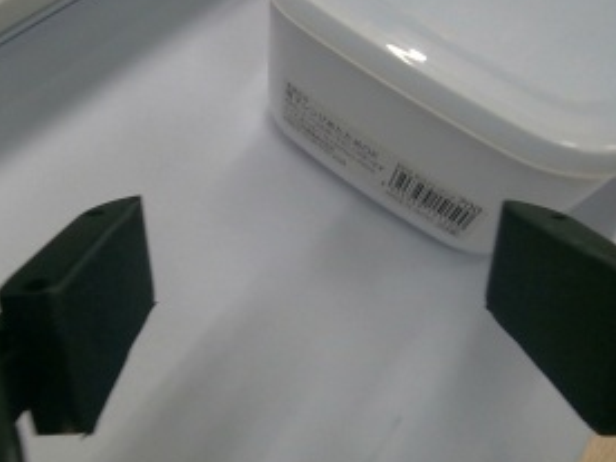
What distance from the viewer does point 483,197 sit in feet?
0.435

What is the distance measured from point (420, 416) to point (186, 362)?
67 mm

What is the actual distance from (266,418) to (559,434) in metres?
0.082

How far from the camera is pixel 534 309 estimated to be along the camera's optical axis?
9.5 cm

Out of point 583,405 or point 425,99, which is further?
point 425,99

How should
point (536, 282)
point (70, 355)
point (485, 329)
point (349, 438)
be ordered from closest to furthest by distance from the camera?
point (70, 355), point (536, 282), point (349, 438), point (485, 329)

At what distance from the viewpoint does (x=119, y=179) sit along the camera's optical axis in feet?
0.519

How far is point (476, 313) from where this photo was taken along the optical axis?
151mm

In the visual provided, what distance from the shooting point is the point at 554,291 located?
90 millimetres

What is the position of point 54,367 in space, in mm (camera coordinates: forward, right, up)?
(71, -39, -21)

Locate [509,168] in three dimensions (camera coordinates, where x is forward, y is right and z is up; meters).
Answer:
(0.119, 0.048, 0.015)

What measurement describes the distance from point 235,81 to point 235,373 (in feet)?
0.360

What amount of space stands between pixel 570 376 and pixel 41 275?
0.090 m

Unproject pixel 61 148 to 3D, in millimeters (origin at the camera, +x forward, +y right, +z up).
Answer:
(161, -84, 28)

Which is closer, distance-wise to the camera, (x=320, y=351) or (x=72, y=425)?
(x=72, y=425)

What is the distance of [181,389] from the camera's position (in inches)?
5.10

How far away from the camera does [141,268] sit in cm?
9.9

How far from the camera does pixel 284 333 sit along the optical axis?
0.141 metres

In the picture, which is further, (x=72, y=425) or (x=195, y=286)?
(x=195, y=286)

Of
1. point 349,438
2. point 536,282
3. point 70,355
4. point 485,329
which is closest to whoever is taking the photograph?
point 70,355

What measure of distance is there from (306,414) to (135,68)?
0.457 feet

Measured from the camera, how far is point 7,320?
2.73 inches

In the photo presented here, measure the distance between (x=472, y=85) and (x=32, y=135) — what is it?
0.142 meters
